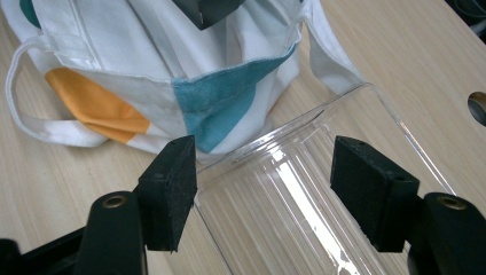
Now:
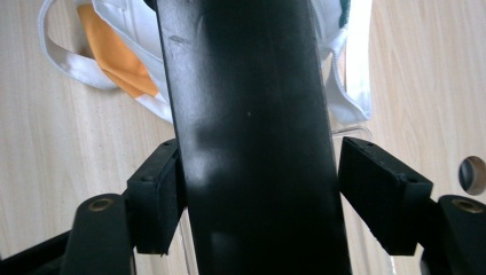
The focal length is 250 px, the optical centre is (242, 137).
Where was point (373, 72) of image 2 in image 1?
[345, 50]
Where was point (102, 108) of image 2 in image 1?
[95, 168]
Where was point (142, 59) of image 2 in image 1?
[121, 88]
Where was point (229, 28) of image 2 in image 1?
out of view
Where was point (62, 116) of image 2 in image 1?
[53, 190]
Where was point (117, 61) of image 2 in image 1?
[97, 112]
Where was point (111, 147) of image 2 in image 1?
hidden
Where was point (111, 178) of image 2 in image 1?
hidden
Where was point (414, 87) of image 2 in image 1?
[388, 50]
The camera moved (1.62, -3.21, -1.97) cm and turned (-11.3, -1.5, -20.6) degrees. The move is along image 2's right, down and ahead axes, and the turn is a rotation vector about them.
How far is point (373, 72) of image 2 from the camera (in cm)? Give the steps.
In image 1: (345, 50)
Lens distortion: small
Without the rotation = (345, 50) rotated by (11.3, 1.5, 20.6) degrees = (397, 38)
Shift in y = 38 - 72 = -34 px
Pixels from centre = 38 - 137 = -99 px
Depth = (focal length · move down - pixels from centre · move ahead) / shift = (250 · (-3.21) - (-99) · (-1.97)) / (-34) = (-802.5 - 195.03) / (-34) = -997.53 / (-34) = 29.3 cm
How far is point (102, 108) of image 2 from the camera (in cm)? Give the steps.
In image 1: (95, 168)
Lens distortion: small
Without the rotation = (95, 168) rotated by (11.3, 1.5, 20.6) degrees = (109, 67)
Shift in y = 67 - 108 = -41 px
Pixels from centre = 67 - 137 = -70 px
Depth = (focal length · move down - pixels from centre · move ahead) / shift = (250 · (-3.21) - (-70) · (-1.97)) / (-41) = (-802.5 - 137.9) / (-41) = -940.4 / (-41) = 22.9 cm
